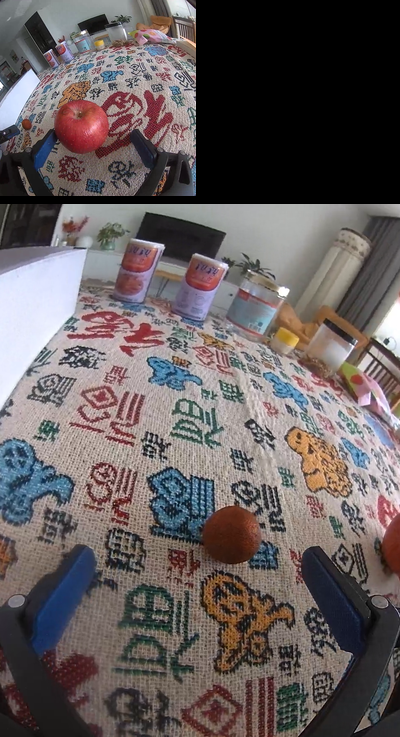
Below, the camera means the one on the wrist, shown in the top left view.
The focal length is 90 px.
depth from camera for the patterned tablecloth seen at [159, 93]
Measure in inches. ~5.4 inches
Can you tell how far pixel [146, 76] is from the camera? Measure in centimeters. ~17.8 centimeters
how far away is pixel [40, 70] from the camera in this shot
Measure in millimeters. ~3775 millimeters
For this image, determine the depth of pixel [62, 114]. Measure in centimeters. ~9.7 centimeters
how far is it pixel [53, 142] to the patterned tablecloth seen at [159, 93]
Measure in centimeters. ~17.8 centimeters
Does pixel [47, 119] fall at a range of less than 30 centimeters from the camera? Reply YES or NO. YES
